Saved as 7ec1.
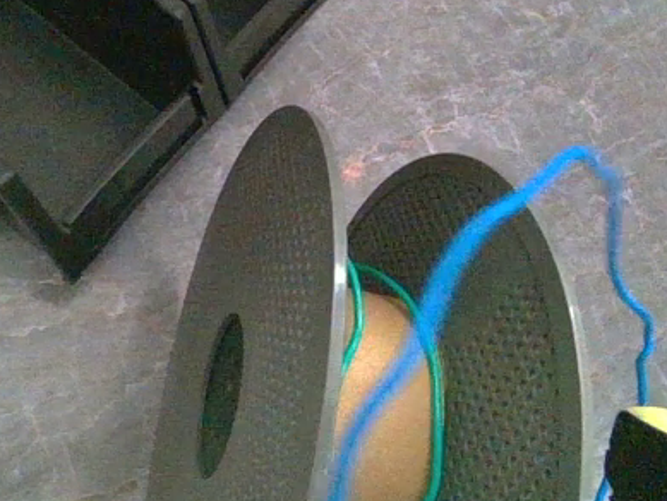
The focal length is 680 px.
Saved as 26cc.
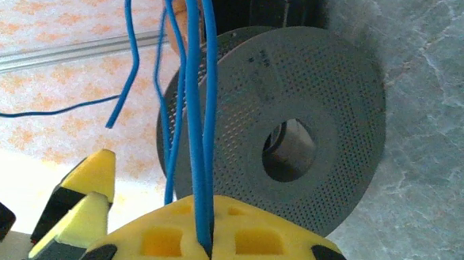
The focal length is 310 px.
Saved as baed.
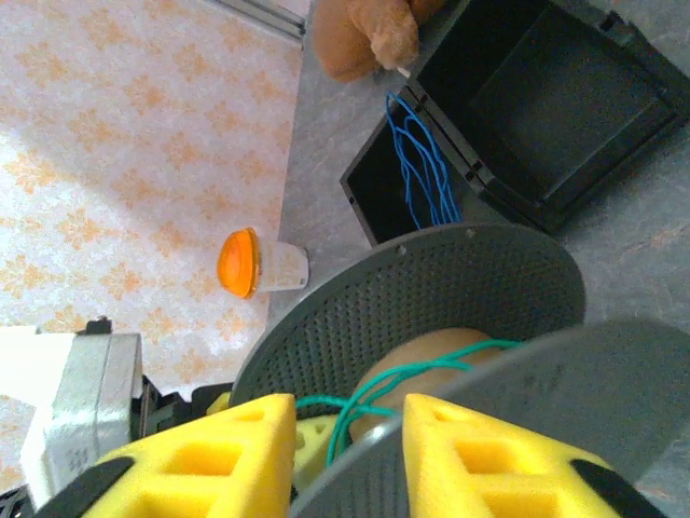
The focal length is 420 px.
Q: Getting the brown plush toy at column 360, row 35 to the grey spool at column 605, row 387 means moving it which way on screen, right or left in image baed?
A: right
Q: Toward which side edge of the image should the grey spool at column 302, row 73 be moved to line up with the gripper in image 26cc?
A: left
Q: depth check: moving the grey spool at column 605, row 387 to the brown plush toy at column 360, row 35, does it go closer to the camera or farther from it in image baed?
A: farther
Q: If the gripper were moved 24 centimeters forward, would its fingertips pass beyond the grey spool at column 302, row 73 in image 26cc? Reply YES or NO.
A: YES
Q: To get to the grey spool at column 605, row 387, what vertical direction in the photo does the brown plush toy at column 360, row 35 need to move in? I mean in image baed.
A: down
